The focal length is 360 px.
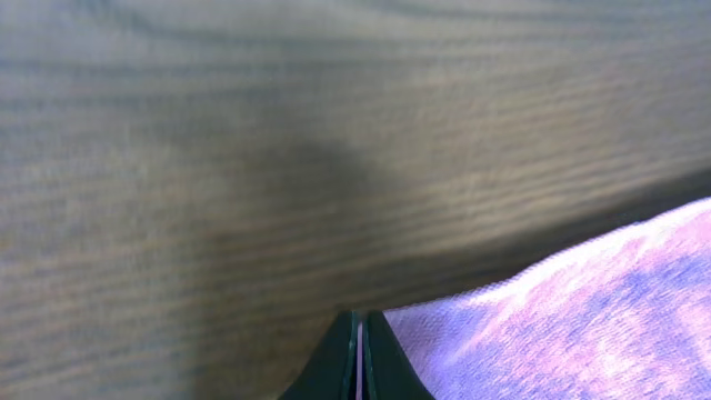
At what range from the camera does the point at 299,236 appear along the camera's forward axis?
13.8 centimetres

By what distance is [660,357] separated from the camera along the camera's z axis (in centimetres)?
14.3

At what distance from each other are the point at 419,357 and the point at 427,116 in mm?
102

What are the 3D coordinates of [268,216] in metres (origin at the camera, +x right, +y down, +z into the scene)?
(-0.035, 0.006, 0.139)

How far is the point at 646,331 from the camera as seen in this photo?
0.145 meters

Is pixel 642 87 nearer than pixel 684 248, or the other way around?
pixel 684 248

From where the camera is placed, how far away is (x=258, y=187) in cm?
14.2

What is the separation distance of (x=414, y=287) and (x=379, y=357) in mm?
73

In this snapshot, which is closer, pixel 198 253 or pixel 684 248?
pixel 198 253

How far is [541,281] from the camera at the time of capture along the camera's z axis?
14.6 centimetres

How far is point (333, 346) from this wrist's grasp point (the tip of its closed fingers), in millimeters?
24

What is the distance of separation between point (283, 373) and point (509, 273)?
0.095 m

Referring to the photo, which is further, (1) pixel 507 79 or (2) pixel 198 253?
(1) pixel 507 79

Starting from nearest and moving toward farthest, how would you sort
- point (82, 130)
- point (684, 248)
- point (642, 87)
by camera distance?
point (82, 130) → point (684, 248) → point (642, 87)

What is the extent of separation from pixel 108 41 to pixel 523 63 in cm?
19.5

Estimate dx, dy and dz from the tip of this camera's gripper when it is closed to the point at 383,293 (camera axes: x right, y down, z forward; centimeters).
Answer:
(1.1, 0.1, 4.1)

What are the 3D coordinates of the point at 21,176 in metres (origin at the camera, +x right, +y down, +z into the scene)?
(-0.122, -0.009, 0.130)

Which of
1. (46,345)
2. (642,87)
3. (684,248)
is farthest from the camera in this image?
(642,87)

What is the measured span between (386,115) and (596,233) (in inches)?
4.22

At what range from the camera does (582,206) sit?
0.162m

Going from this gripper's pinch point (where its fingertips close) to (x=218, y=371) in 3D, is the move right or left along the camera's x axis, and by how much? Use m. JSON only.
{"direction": "left", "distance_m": 0.046}

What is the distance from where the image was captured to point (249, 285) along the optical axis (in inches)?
5.11

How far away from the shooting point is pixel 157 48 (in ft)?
0.509

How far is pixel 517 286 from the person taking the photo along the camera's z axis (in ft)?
0.470

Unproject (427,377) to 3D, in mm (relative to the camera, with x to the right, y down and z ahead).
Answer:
(25, 63, 129)

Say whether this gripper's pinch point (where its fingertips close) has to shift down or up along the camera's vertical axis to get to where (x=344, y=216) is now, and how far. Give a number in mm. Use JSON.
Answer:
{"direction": "up", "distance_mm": 28}

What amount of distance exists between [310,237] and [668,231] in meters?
0.161
